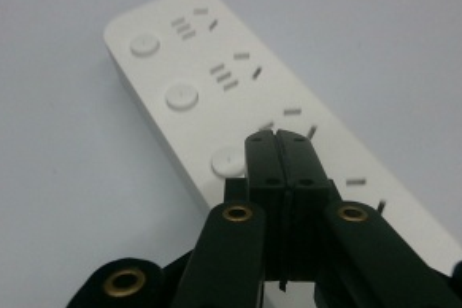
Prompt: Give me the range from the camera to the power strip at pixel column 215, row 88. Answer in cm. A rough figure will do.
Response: Approximately 16 centimetres

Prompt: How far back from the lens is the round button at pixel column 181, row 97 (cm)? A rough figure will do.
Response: Approximately 16 centimetres

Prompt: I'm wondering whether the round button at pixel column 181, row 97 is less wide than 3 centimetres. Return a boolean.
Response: True

